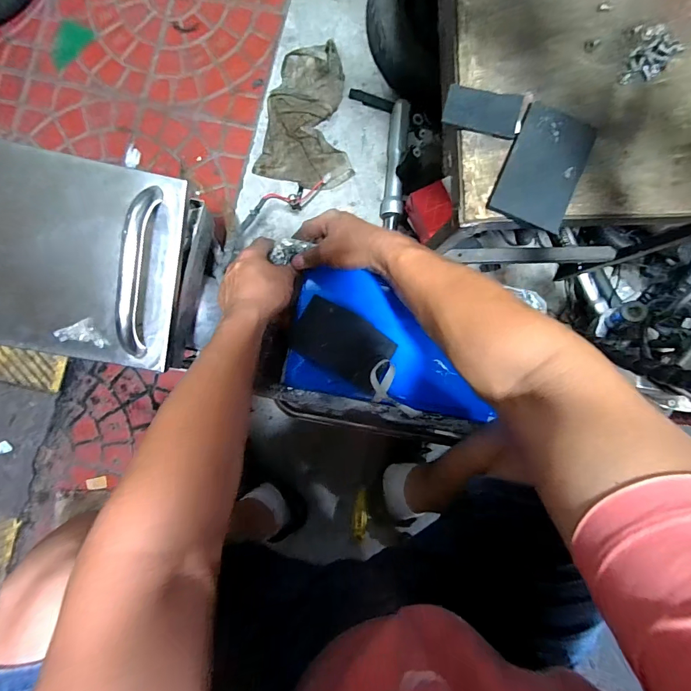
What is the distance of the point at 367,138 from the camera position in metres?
0.774

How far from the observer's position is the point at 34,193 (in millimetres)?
345

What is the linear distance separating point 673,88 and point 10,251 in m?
0.731

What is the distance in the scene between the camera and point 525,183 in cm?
40.7

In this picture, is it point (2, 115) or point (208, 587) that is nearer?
point (208, 587)

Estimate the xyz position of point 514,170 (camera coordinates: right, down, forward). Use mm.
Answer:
(185, -192, 406)

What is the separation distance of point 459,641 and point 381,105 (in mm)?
881

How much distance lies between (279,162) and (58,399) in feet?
2.150

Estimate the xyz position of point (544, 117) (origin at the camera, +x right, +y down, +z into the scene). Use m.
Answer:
(0.216, -0.248, 0.402)

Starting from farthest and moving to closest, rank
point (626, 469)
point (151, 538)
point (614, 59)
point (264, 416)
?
1. point (264, 416)
2. point (614, 59)
3. point (151, 538)
4. point (626, 469)

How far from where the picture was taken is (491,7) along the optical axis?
1.355 ft

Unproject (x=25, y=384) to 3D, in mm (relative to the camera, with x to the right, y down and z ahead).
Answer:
(-634, 77, 732)

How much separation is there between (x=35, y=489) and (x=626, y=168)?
110.0 cm

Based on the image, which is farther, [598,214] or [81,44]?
[81,44]

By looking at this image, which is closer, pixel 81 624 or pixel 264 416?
pixel 81 624

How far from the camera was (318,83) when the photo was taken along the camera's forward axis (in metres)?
0.759

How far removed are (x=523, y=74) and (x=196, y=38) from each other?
0.712 meters

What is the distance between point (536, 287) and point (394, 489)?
524 mm

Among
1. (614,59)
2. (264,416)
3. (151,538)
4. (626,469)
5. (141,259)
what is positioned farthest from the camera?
(264,416)

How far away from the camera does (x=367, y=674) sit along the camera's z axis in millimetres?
246

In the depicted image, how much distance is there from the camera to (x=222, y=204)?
75.0 centimetres

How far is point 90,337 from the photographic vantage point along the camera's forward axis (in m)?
0.374

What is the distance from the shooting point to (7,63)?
0.793m
